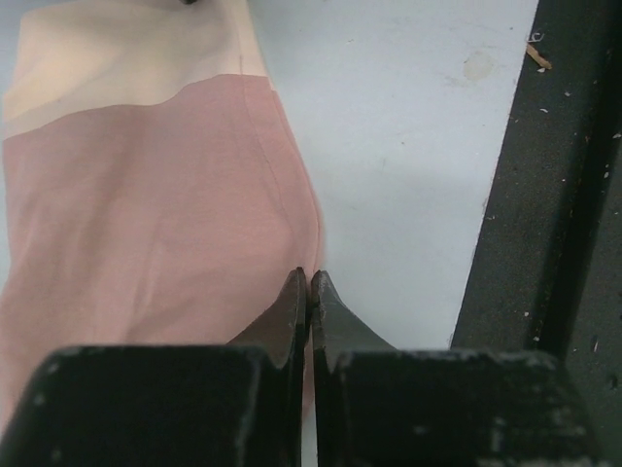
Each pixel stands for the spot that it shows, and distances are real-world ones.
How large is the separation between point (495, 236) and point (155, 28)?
18.3cm

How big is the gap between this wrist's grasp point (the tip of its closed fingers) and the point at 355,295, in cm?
2.0

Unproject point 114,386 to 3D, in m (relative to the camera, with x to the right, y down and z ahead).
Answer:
(-0.017, 0.013, 0.033)

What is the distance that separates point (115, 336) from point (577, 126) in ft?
0.692

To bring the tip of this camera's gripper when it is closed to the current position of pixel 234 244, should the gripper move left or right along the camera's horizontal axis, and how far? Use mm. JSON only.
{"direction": "left", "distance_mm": 32}

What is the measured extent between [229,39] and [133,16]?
57mm

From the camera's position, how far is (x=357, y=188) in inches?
6.17

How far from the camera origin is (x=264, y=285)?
158 millimetres

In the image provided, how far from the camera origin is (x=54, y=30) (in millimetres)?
193

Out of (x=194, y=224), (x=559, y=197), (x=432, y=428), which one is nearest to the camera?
(x=432, y=428)

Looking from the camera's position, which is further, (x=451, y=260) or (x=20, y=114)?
(x=20, y=114)

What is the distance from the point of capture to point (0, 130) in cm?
19.2

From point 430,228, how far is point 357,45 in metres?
0.084

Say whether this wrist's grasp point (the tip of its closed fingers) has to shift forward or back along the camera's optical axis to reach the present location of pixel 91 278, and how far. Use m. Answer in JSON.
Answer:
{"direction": "forward", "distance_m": 0.022}

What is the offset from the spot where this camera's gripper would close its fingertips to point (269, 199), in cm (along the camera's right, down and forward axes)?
(-1.7, -3.3, 1.2)

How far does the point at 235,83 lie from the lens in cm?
16.9

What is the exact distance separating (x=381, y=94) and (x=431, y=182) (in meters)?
0.043

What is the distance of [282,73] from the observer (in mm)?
170

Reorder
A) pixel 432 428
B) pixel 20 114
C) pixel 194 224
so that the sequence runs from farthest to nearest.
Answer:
pixel 20 114
pixel 194 224
pixel 432 428

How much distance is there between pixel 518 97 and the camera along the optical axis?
14.9cm

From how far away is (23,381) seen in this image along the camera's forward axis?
6.71 inches

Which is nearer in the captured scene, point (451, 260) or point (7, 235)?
point (451, 260)

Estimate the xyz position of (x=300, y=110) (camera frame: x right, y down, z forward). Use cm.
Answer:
(-0.6, -5.5, 16.6)

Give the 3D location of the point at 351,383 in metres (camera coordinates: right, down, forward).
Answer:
(0.003, 0.013, 0.034)

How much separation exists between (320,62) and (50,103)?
0.449 ft

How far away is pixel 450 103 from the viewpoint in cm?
15.0

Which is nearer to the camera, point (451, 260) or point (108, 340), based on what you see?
point (451, 260)
